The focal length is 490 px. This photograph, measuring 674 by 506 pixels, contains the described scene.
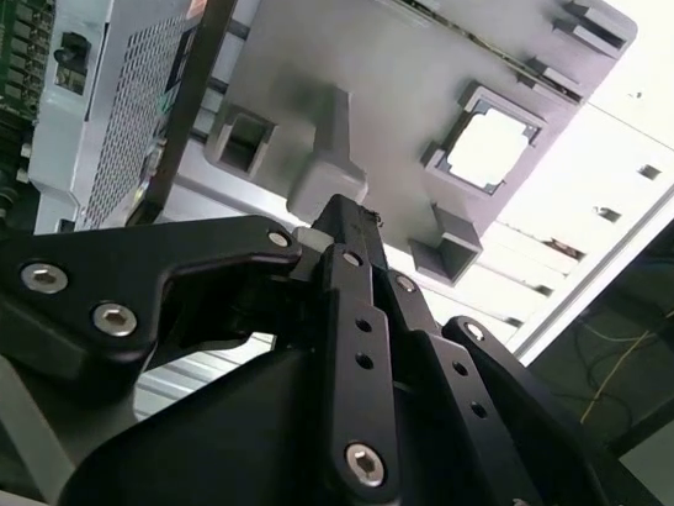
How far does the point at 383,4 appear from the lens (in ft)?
0.906

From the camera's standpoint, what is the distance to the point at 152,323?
72 mm

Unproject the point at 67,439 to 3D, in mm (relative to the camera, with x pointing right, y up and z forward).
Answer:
(-35, -24, 62)

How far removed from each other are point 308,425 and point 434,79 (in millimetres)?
293

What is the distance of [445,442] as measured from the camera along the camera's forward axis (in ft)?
0.265

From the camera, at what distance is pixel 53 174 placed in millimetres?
180

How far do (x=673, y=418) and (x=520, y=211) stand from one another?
68.94 inches

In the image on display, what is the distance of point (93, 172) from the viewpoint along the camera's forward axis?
0.202 metres

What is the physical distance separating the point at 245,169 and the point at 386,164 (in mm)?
102

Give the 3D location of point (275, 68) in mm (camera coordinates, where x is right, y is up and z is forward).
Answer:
(-41, 121, 317)

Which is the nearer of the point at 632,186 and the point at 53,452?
the point at 53,452

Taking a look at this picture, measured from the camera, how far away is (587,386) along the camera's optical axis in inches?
64.46

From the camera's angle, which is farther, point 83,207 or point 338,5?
point 338,5

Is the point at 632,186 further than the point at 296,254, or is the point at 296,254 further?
the point at 632,186

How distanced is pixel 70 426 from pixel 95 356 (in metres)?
0.010

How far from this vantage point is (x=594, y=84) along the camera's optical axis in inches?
12.68

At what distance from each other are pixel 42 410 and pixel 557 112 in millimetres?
347

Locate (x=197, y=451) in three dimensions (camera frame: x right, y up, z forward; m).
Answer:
(-0.018, -0.025, 0.062)

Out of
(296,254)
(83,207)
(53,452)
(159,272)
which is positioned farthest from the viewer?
(83,207)

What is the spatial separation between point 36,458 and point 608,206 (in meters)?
0.406

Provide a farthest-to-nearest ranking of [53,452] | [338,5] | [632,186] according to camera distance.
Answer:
[632,186] → [338,5] → [53,452]

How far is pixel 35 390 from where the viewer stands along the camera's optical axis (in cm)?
6.5

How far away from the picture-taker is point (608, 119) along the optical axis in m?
0.344
